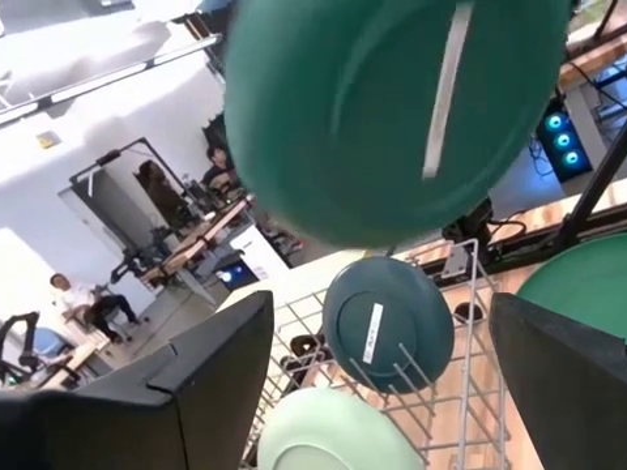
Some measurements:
- farther from lens, the surface at (157, 115) or the surface at (446, 235): The surface at (157, 115).
- measured distance the surface at (498, 110) to the surface at (311, 438): 319 mm.
- the surface at (324, 285) depth: 1224 mm.
